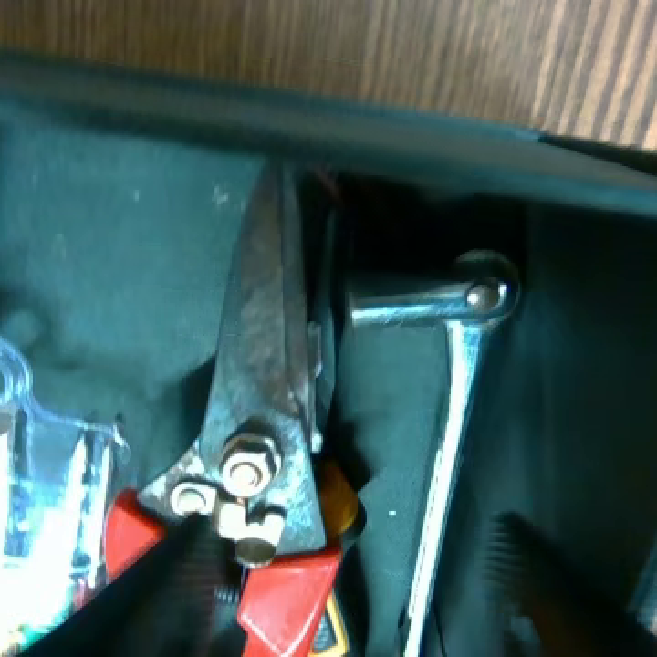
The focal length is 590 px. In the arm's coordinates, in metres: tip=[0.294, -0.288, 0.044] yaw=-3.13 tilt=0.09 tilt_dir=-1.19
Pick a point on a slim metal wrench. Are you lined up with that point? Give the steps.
Slim metal wrench: pixel (453, 438)
Going straight down, the gripper lands at: (361, 397)
Gap right in the picture ≈ 0.022 m
Gap up in the picture ≈ -0.009 m
Picture right, in the arm's axes = (cos(yaw), sin(yaw)) = (cos(-3.13), sin(-3.13)) = (-1.000, -0.012)
Picture up, in the arm's axes = (-sin(yaw), cos(yaw)) = (0.012, -1.000)
Move = gap right × picture right + gap up × picture up = 0.022 × (-1.000, -0.012) + (-0.009) × (0.012, -1.000) = (-0.022, 0.009) m
Goal = tip + move = (0.294, -0.288) + (-0.022, 0.009) = (0.272, -0.279) m
Length of the move = √((-0.022)² + 0.009²) = 0.024 m
Lined up (within 0.02 m)? 0.024 ≥ 0.02, so no
